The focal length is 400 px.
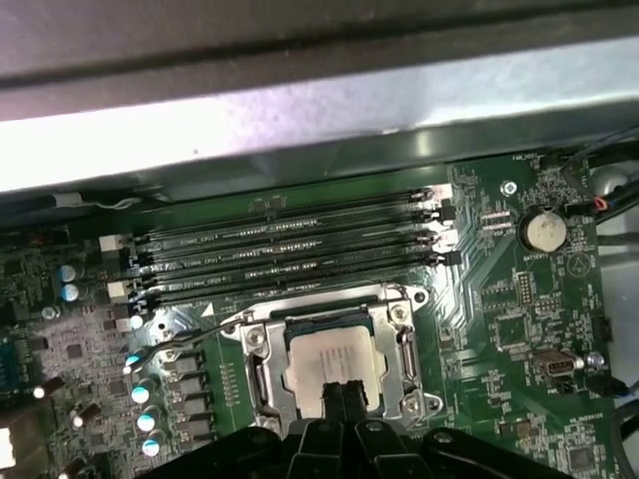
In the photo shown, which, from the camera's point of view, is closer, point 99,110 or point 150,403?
point 99,110

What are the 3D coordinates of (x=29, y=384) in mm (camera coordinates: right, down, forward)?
(-140, 68, 189)

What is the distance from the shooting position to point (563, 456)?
0.21 m

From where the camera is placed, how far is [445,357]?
20.0 centimetres

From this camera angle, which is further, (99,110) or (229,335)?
(229,335)

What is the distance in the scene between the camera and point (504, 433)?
8.05 inches

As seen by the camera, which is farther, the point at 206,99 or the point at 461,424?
the point at 461,424

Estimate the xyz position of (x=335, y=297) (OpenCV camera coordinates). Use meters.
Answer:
(0.009, 0.026, 0.193)

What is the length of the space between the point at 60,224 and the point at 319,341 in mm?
135

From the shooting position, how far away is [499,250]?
0.652 ft

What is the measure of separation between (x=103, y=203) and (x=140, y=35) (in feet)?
0.46

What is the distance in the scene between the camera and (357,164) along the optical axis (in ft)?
0.56

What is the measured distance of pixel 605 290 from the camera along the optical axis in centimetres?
21.8

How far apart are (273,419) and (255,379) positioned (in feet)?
0.07

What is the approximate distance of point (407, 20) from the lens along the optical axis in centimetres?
4.1

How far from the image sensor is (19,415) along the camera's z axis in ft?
0.56

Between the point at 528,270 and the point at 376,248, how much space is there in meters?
0.08

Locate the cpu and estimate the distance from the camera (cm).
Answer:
(319, 358), 18.8 cm
